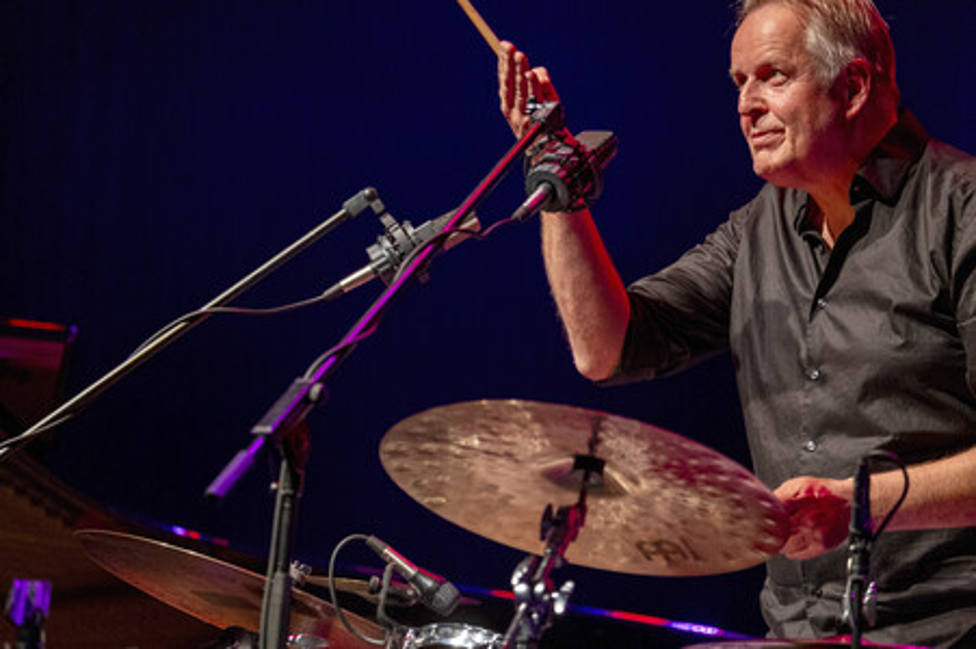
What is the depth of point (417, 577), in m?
6.332
